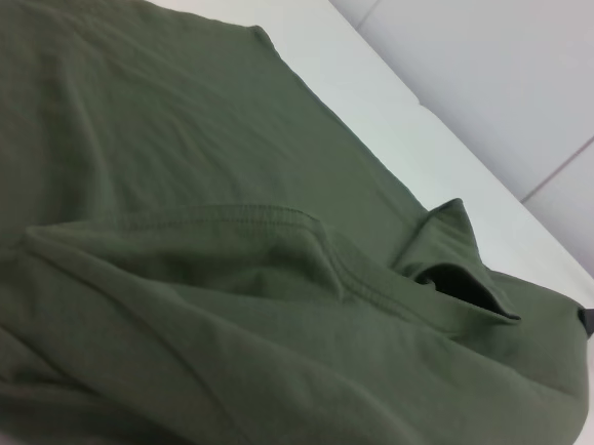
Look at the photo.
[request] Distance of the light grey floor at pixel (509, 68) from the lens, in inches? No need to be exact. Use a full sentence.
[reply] The light grey floor at pixel (509, 68) appears at a camera distance of 36 in.
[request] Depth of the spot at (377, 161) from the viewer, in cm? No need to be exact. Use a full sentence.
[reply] Looking through the camera, the spot at (377, 161) is about 61 cm away.
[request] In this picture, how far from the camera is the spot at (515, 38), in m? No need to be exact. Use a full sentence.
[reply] Along the camera's viewing axis, the spot at (515, 38) is 0.90 m out.
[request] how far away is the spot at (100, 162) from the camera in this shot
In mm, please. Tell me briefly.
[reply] The spot at (100, 162) sits 347 mm from the camera.
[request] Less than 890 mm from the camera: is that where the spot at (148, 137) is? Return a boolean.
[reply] true
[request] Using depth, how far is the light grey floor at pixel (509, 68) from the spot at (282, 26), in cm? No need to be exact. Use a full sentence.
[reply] The light grey floor at pixel (509, 68) and the spot at (282, 26) sit about 36 cm from each other.
